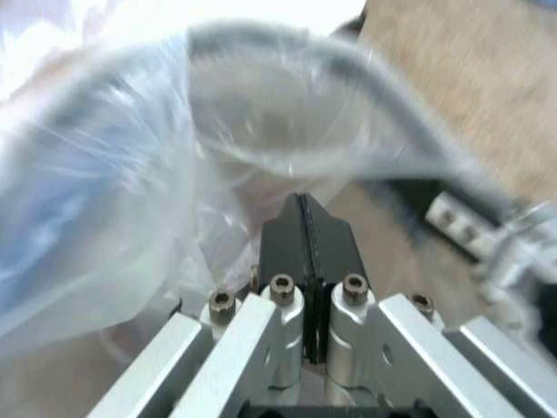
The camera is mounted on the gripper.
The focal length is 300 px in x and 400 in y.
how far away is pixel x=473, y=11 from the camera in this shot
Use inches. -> 30.8
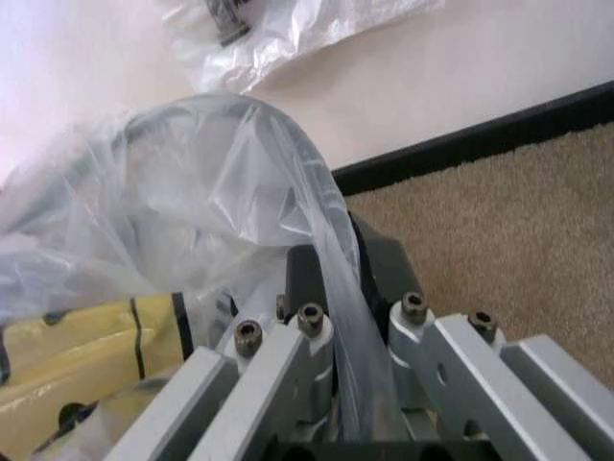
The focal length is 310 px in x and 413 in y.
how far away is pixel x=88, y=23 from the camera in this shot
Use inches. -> 16.2
